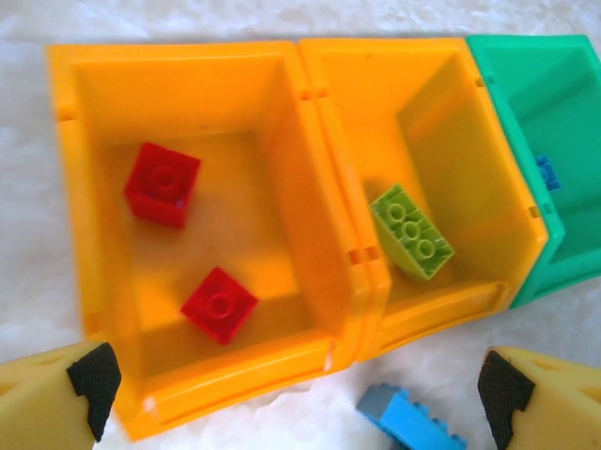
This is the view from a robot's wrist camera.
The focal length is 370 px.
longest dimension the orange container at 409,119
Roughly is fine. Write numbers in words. Eighteen centimetres
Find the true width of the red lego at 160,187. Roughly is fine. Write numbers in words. Three centimetres
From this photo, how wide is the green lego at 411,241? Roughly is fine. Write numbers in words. Four centimetres
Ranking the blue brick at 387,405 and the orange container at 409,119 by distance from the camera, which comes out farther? The orange container
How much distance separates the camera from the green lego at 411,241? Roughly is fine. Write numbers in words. Twenty-six centimetres
